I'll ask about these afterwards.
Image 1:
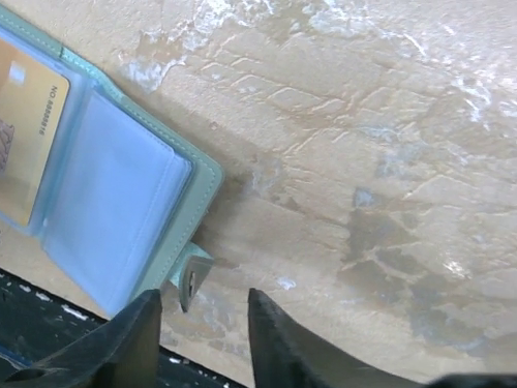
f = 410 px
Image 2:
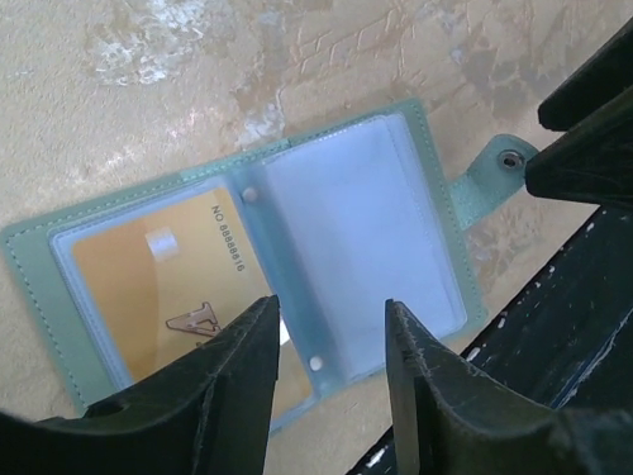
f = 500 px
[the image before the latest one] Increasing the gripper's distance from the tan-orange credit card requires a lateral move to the right.
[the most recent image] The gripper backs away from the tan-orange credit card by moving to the right.
